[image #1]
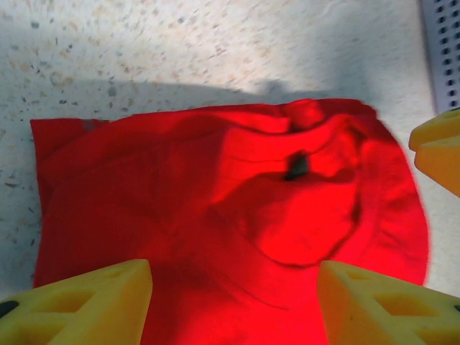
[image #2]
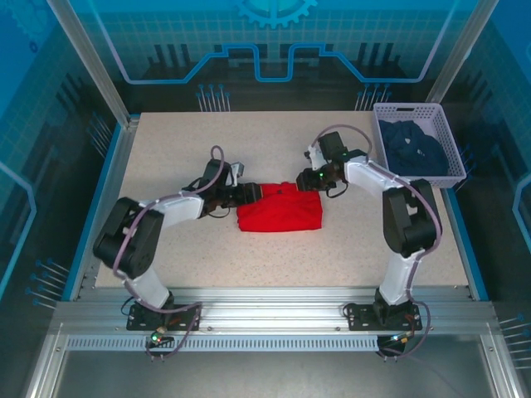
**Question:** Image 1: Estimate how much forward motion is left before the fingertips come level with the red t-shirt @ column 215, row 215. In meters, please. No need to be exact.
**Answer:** 0.04 meters

